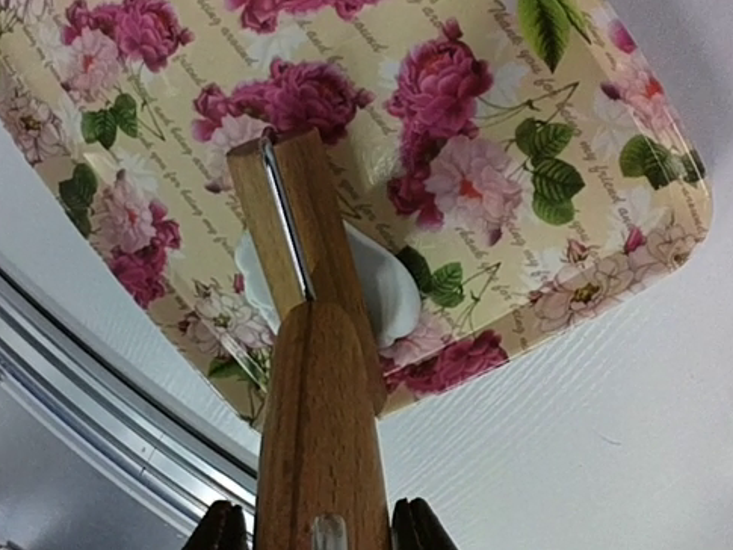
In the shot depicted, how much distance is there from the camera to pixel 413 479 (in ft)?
0.804

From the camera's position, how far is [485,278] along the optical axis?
0.609ft

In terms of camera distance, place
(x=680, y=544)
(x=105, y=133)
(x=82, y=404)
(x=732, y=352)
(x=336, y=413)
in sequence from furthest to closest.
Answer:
(x=82, y=404) > (x=680, y=544) > (x=105, y=133) > (x=732, y=352) > (x=336, y=413)

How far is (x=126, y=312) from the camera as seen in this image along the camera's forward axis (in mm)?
247

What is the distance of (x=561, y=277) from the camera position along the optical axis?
7.07 inches

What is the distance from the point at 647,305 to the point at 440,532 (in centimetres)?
13.5

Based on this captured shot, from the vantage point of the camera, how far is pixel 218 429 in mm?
268

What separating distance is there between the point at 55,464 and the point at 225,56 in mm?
329

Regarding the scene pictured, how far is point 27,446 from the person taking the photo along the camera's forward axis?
332 millimetres

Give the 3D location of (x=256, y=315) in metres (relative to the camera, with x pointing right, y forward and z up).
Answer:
(-0.046, 0.217, -0.017)

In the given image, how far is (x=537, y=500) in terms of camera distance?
232 millimetres

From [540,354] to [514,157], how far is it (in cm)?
7.8

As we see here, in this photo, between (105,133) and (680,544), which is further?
(680,544)

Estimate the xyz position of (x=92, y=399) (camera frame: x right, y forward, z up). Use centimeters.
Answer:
(-15.9, 27.1, -7.5)

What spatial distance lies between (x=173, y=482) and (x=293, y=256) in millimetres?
212

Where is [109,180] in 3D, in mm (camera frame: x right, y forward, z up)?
(-112, 206, 41)

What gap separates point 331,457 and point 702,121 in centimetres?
15.1

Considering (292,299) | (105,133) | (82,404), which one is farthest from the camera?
(82,404)

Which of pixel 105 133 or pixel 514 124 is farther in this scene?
pixel 105 133

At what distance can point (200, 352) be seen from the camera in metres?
0.231

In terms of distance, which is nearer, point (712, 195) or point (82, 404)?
point (712, 195)

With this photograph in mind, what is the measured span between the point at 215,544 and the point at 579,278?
15.1cm

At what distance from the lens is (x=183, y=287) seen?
22.1 centimetres
